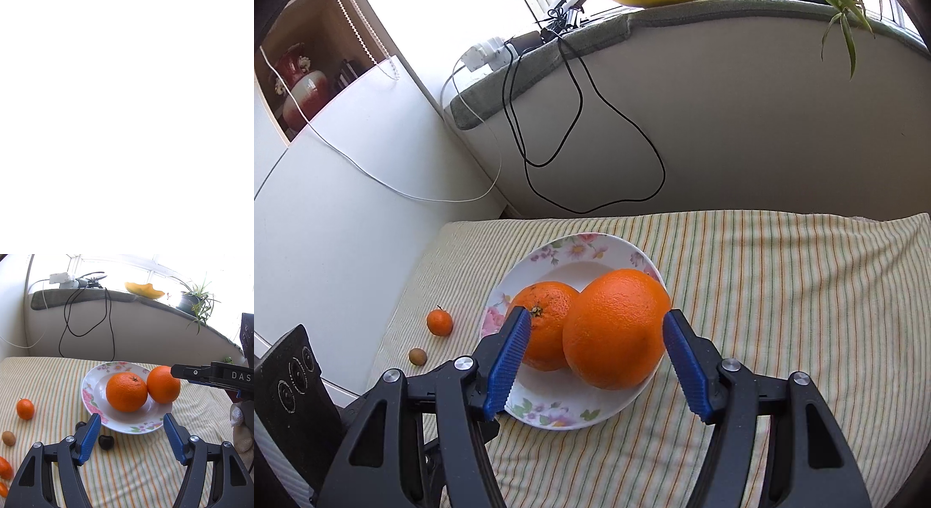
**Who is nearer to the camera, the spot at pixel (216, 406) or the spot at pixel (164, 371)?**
The spot at pixel (164, 371)

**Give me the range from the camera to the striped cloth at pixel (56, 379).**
~234 mm

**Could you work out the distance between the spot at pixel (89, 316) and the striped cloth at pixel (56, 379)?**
~278 mm

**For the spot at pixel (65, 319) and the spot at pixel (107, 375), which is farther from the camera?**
The spot at pixel (65, 319)

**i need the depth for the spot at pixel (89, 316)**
~384 mm

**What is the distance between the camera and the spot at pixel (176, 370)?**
~152 mm

